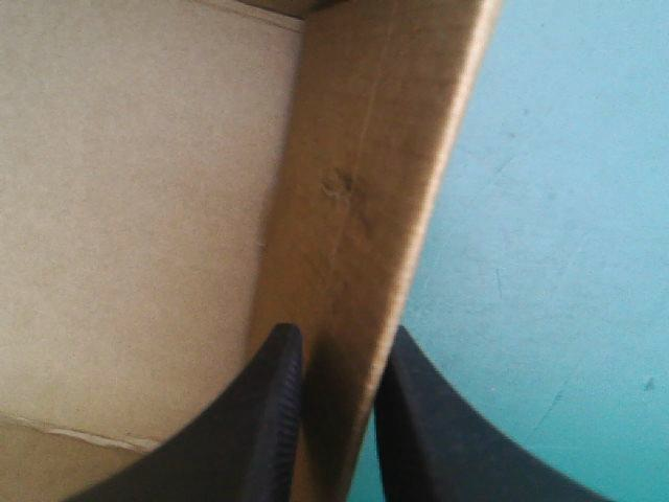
Q1. Estimate the true distance between the spot at pixel [194, 470] and the box at [156, 209]. A rough figure will do. Use a full sentence.
A1. A straight line from the spot at pixel [194, 470] to the box at [156, 209] would be 14cm long.

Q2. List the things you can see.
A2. Open cardboard box, blue-green surface, dark gripper fingers

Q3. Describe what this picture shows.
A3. A close-up from above shows the side wall and inside of an open brown cardboard box on a blue-green surface, with a dark gripper finger on each side of the wall.

Q4. So how far away from us is the box at [156, 209] in this picture? A rough figure will do. Use a full sentence.
A4. The range from the camera to the box at [156, 209] is 19cm.

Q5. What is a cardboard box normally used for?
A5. Storing or shipping things

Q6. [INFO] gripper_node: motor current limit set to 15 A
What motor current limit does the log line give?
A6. 15 A

